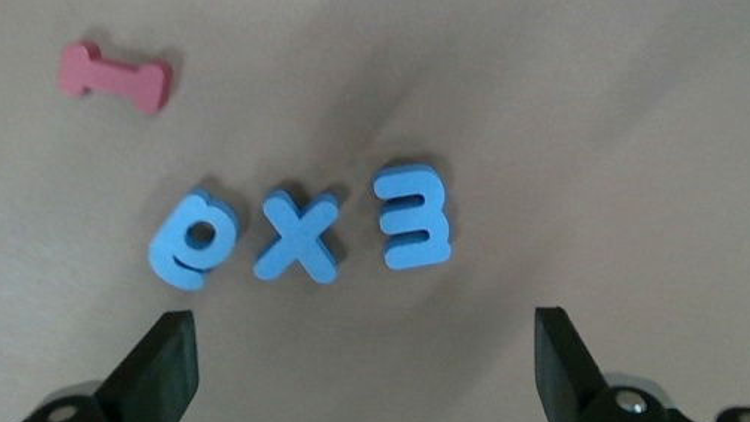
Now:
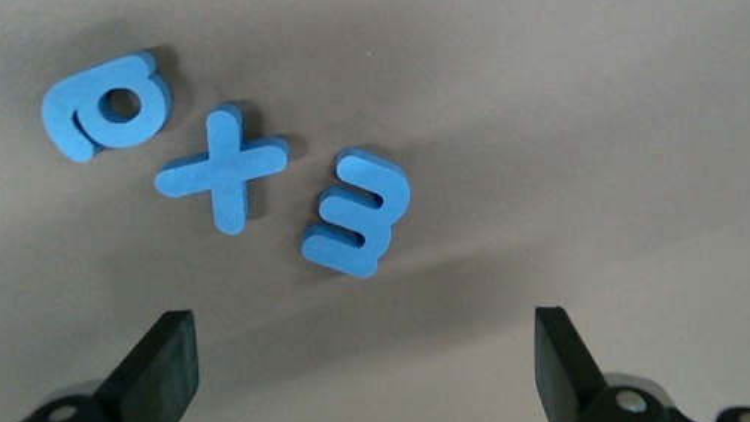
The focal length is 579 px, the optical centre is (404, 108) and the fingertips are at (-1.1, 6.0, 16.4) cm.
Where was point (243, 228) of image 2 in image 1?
[337, 272]
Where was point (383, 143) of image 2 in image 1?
[400, 154]
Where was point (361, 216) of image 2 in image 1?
[414, 217]
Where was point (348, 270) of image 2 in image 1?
[430, 261]
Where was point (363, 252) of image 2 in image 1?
[433, 242]
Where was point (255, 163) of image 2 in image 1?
[315, 221]
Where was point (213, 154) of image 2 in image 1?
[283, 232]
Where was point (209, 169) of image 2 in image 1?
[286, 244]
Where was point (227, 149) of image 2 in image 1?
[290, 223]
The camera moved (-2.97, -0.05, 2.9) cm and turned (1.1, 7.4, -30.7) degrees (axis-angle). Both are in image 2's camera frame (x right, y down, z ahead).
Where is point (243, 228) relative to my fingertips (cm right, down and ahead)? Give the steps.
Same point in image 1: (337, 272)
Lens distortion: small
Corrected for the turn = (337, 272) rotated by (-1.1, -7.4, 30.7) degrees = (182, 210)
Disparity in x = 182 − 243 = -61 px
Pixels from centre = 182 − 404 = -222 px
Depth = (focal length × move right − pixels from centre × move ahead) / disparity = (579 × (-2.97) − (-222) × 2.9) / (-61) = (-1719.63 − (-643.8)) / (-61) = -1075.83 / (-61) = 17.6 cm
Right of the camera = (x − centre x) × depth / focal length = (243 − 404) × 17.6 / 579 = -4.9 cm
Down from the camera = (y − centre y) × depth / focal length = (228 − 108) × 17.6 / 579 = 3.6 cm
From the fingertips = (right, down, depth) − fingertips = (-4.9, 3.6, 17.6) − (-1.1, 6.0, 16.4) = (-3.8, -2.4, 1.2) cm
Is that point where the fingertips would close? no
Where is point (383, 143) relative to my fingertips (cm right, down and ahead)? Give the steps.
Same point in image 1: (400, 154)
Lens distortion: small
Corrected for the turn = (400, 154) rotated by (-1.1, -7.4, 30.7) degrees = (302, 137)
Disparity in x = 302 − 383 = -81 px
Pixels from centre = 302 − 404 = -102 px
Depth = (focal length × move right − pixels from centre × move ahead) / disparity = (579 × (-2.97) − (-102) × 2.9) / (-81) = (-1719.63 − (-295.8)) / (-81) = -1423.83 / (-81) = 17.6 cm
Right of the camera = (x − centre x) × depth / focal length = (383 − 404) × 17.6 / 579 = -0.6 cm
Down from the camera = (y − centre y) × depth / focal length = (143 − 108) × 17.6 / 579 = 1.1 cm
From the fingertips = (right, down, depth) − fingertips = (-0.6, 1.1, 17.6) − (-1.1, 6.0, 16.4) = (0.5, -4.9, 1.2) cm
Is that point where the fingertips would close? no
